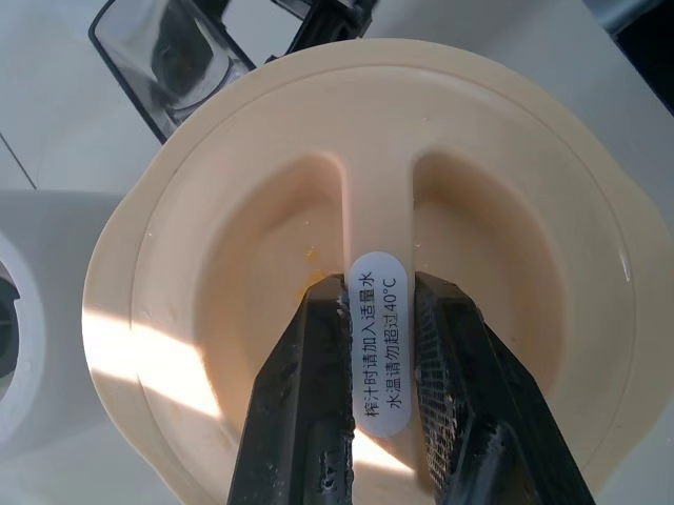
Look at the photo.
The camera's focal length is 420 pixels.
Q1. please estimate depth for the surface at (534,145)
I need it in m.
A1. About 0.099 meters.

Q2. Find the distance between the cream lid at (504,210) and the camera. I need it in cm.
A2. About 10.3 centimeters.

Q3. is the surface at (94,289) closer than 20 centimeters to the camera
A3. Yes.

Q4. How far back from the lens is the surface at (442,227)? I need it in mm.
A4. About 115 millimeters.

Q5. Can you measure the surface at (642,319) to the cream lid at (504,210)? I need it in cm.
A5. About 3.9 centimeters.

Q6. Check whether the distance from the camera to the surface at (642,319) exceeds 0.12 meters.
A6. No.

